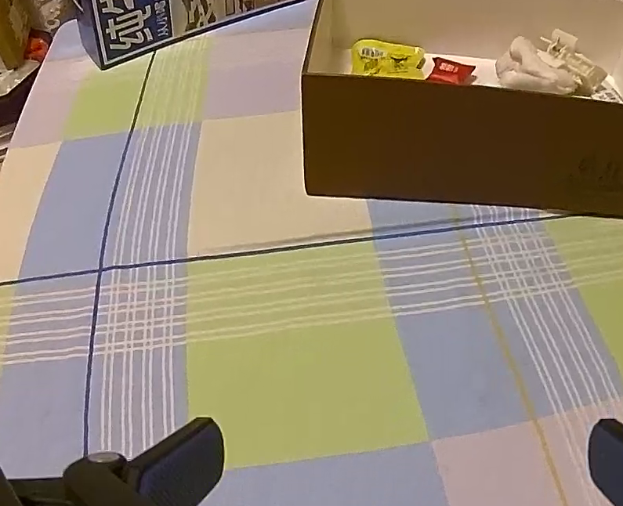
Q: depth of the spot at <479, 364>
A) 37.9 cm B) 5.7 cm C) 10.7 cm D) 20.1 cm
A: A
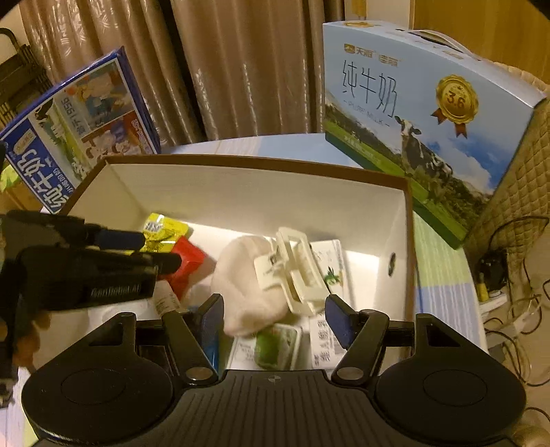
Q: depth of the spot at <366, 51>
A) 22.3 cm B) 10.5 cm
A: A
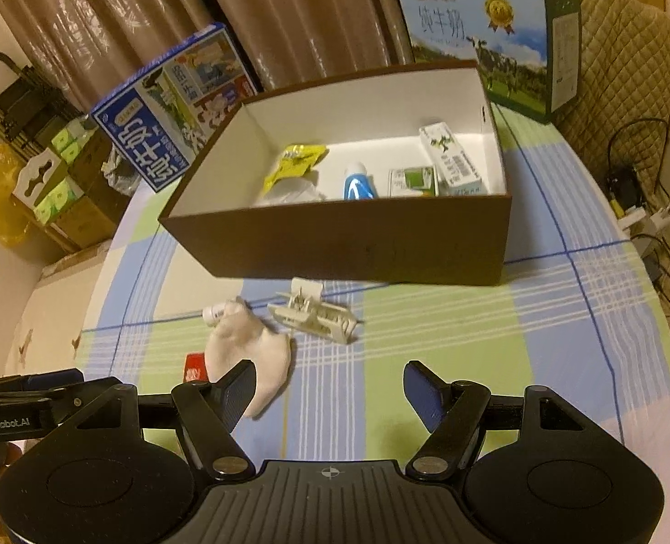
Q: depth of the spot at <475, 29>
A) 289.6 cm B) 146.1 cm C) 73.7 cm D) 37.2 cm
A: D
